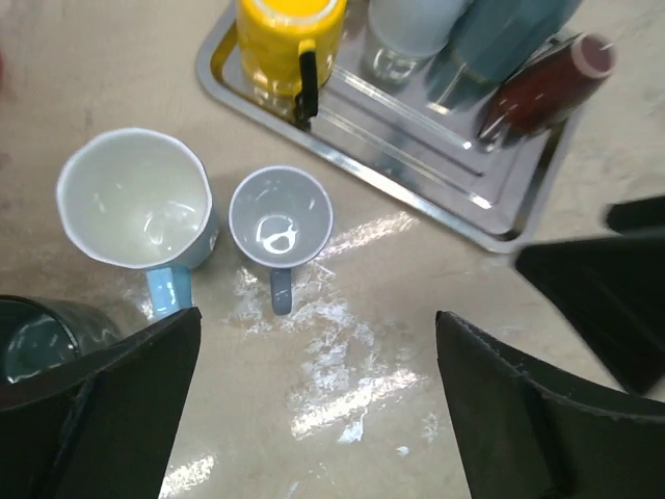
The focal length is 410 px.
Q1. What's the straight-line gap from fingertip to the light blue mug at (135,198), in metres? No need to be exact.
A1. Roughly 0.20 metres.

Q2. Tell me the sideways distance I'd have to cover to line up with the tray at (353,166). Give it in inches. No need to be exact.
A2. From here, 1 inch to the right.

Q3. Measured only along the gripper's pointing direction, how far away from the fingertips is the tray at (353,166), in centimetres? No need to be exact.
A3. 22 centimetres forward.

